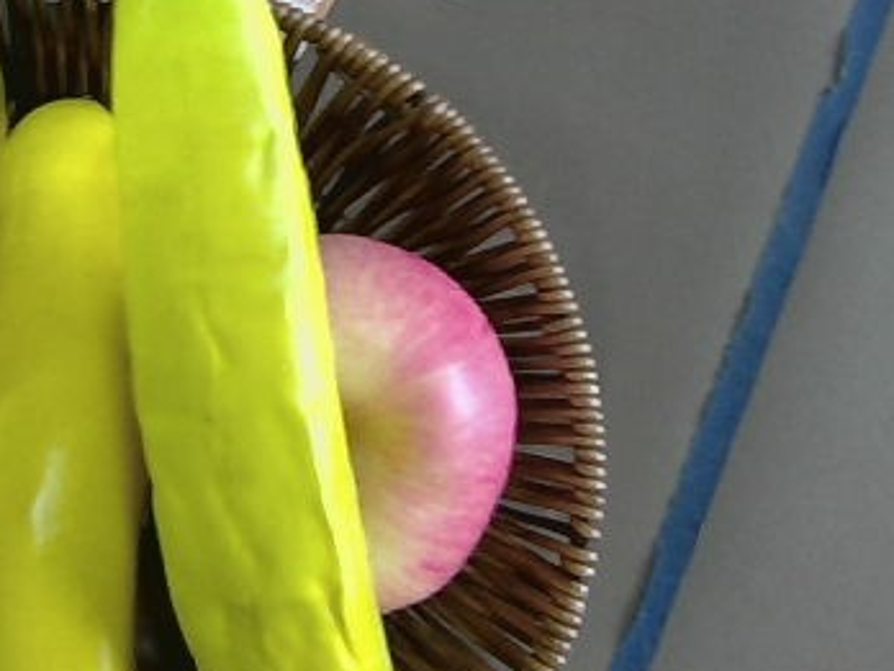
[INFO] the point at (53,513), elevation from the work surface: 10.0 cm.
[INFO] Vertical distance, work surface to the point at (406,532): 8.0 cm.
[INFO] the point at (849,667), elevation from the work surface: 0.0 cm.
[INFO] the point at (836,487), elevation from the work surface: 0.0 cm.
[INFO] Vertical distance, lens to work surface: 32.3 cm.
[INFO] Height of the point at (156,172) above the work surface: 11.0 cm.
